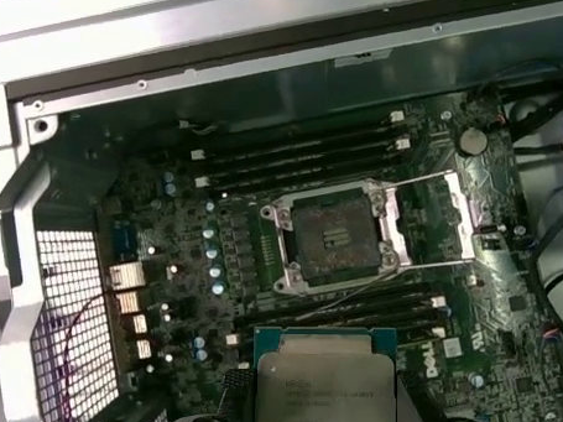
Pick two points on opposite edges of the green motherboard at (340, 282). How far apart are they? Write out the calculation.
Actual size: about 27.9 cm
Edge pixels: (141, 304), (521, 264)
Apparent size = sqrt((521 - 141)^2 + (304 - 264)^2) = 382 px
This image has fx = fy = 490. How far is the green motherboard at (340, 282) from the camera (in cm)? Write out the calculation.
Distance = focal length * actual size / apparent size = 490 * 27.9 / 382 = 35.8 cm
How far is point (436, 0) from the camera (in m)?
0.22
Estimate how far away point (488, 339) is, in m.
0.36
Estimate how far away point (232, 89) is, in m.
0.28
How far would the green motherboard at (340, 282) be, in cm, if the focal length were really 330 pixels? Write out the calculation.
Distance = focal length * actual size / apparent size = 330 * 27.9 / 382 = 24.1 cm
